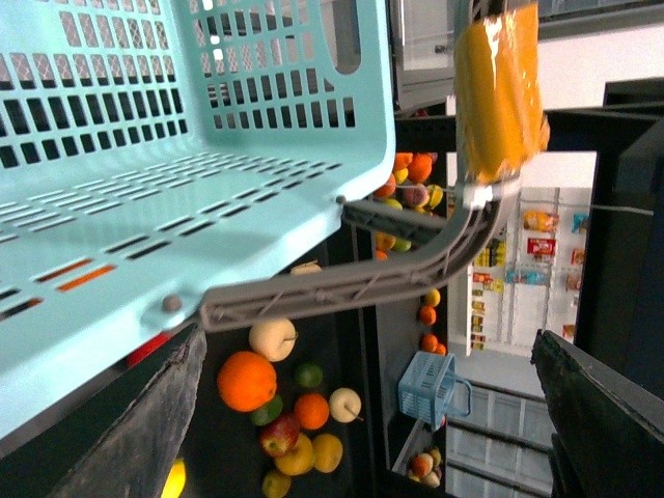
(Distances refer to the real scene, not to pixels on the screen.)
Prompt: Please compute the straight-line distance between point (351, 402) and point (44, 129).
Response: about 909 mm

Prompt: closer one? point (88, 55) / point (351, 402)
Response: point (88, 55)

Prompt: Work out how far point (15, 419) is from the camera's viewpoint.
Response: about 115 mm

